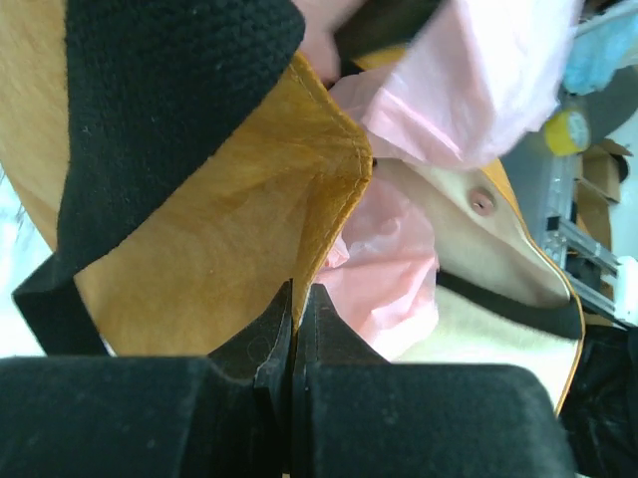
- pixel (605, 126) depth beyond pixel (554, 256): 16.2 cm
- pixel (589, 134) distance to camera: 85.0 cm
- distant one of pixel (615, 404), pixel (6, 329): pixel (615, 404)
